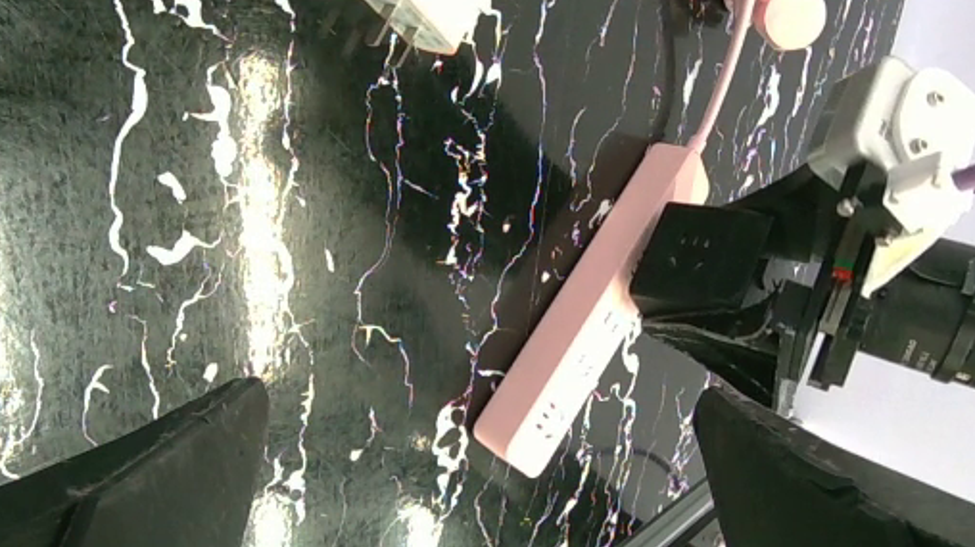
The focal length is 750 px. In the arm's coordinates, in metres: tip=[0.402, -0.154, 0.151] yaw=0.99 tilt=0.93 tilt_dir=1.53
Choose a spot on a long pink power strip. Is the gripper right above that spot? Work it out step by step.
Long pink power strip: at (534, 407)
Where the gripper would land: (154, 235)
Error right in the image ≈ 0.162 m
Error up in the image ≈ -0.130 m
Image right, in the arm's axes = (cos(yaw), sin(yaw)) = (cos(0.99), sin(0.99)) = (0.549, 0.836)
Image up, in the arm's axes = (-sin(yaw), cos(yaw)) = (-0.836, 0.549)
Move = error right × image right + error up × image up = 0.162 × (0.549, 0.836) + (-0.130) × (-0.836, 0.549) = (0.198, 0.064) m
Target = tip + move = (0.402, -0.154) + (0.198, 0.064) = (0.600, -0.090) m
Length of the move = √(0.198² + 0.064²) = 0.208 m
Lined up (within 0.02 m)? 0.208 ≥ 0.02, so no
